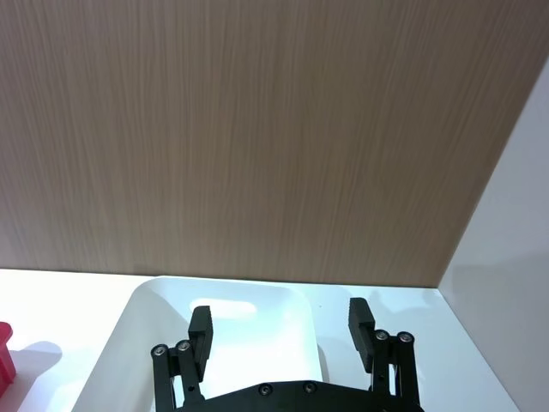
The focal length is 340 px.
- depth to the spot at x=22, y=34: 36.3 cm.
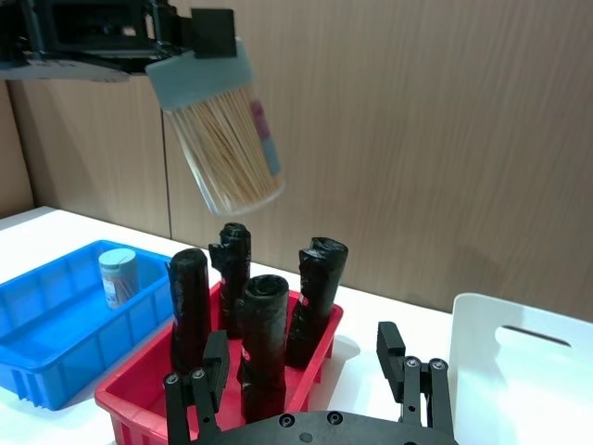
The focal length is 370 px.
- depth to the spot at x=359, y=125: 54.8 cm.
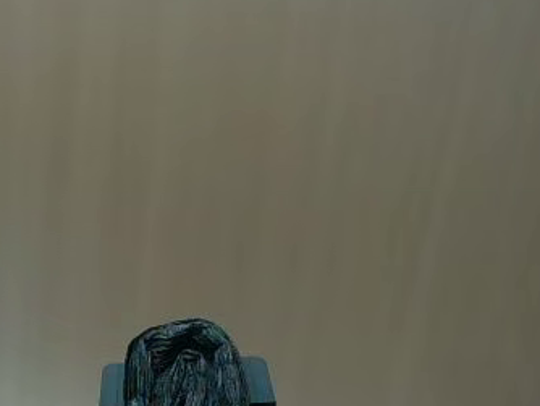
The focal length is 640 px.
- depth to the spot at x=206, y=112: 47.1 cm.
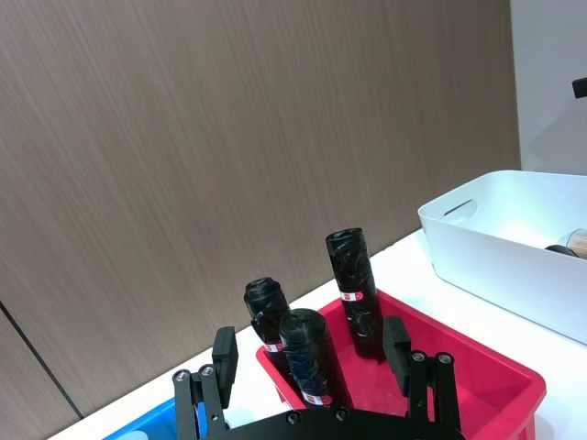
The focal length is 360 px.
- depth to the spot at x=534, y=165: 82.6 cm.
